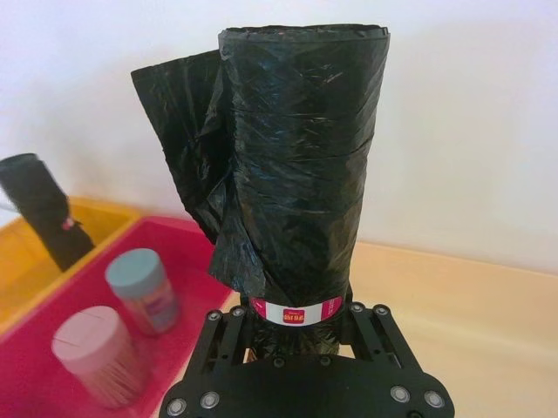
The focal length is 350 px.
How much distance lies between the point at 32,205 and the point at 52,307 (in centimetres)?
12.3

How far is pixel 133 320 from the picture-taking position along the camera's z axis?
348mm

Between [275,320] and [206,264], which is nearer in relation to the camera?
[275,320]

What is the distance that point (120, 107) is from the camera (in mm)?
371

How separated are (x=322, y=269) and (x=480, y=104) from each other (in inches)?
7.74

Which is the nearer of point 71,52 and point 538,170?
point 538,170

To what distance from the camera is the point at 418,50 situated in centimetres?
23.2

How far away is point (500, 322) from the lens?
30.3 cm

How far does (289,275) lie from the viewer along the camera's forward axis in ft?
0.380

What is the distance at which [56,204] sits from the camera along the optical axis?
39.0 centimetres

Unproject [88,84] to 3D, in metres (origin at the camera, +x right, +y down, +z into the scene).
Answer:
(-0.207, -0.134, 0.371)

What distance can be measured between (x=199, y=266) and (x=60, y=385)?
17.7 centimetres

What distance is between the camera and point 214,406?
0.098 metres

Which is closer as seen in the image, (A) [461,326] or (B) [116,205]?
(A) [461,326]

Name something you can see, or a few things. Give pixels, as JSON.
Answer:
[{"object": "garbage bag", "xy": [296, 156]}]

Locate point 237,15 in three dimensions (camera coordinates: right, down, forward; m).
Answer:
(-0.033, -0.151, 0.266)

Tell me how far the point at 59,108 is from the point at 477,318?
50.8 centimetres

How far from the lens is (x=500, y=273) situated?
0.921 ft
